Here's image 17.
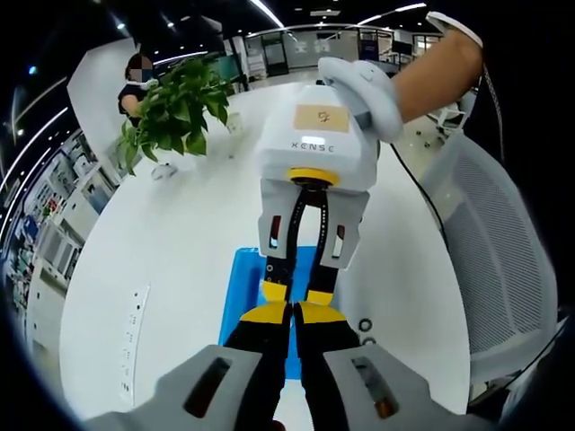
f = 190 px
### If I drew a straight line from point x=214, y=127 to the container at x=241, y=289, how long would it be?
83.4 centimeters

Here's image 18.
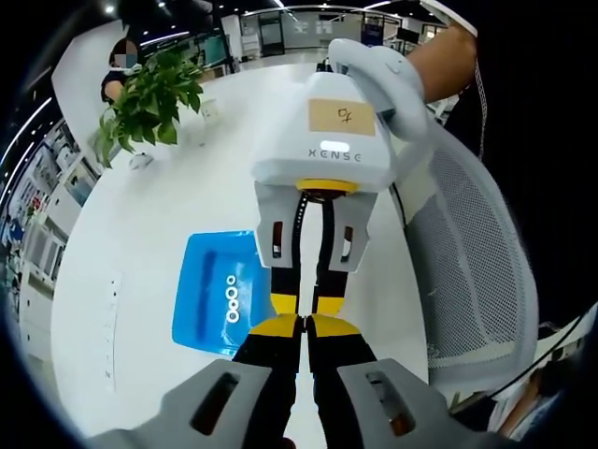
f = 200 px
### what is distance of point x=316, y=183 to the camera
7.9 centimeters

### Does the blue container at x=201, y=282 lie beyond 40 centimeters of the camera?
no

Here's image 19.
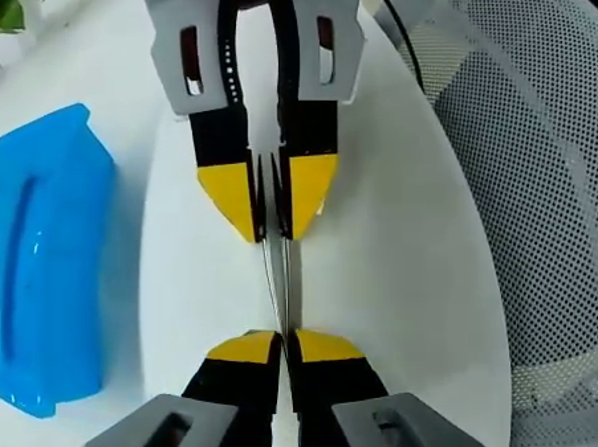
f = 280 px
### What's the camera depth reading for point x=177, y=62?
8.5 centimeters

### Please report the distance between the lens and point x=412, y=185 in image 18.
35.6 centimeters

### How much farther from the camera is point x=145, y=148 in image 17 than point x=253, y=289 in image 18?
12.4 centimeters

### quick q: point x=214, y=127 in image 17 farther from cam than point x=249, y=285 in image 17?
yes

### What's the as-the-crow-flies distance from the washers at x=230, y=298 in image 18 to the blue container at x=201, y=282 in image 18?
6.0 centimeters

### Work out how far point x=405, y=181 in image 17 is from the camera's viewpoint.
37.1 centimeters

